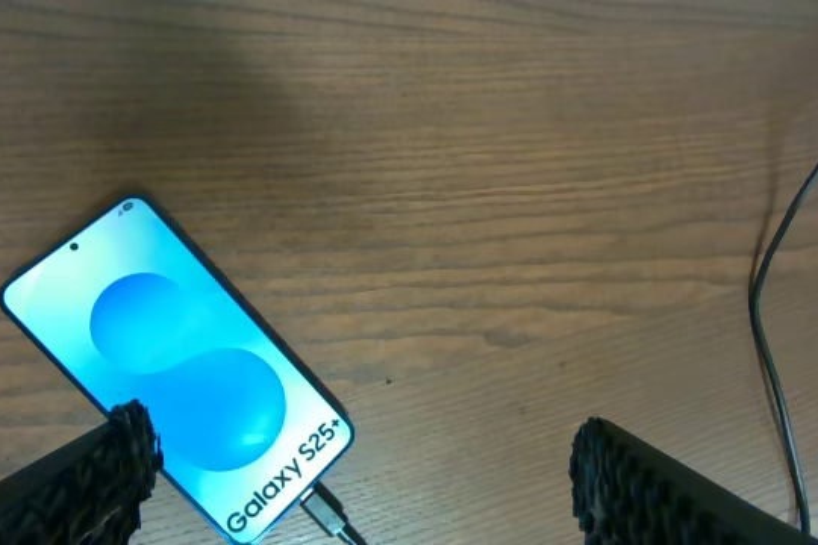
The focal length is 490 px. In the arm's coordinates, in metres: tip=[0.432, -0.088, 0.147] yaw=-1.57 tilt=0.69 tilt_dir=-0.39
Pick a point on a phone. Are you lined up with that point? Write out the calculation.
Phone: pixel (123, 302)
Where the gripper would land if lowered vertically: (268, 393)
Error right in the picture: about -0.066 m
Error up in the picture: about 0.040 m
Picture right, in the arm's axes = (cos(yaw), sin(yaw)) = (cos(-1.57), sin(-1.57)) = (0.001, -1.000)
Picture up, in the arm's axes = (-sin(yaw), cos(yaw)) = (1.000, 0.001)
Move = error right * picture right + error up * picture up = -0.066 * (0.001, -1.000) + 0.040 * (1.000, 0.001) = (0.040, 0.066) m
New position = tip + move = (0.432, -0.088) + (0.040, 0.066) = (0.472, -0.022) m
Length of the move = sqrt(0.040^2 + 0.066^2) = 0.077 m
Lined up (within 0.02 m)? 0.077 >= 0.02, so no
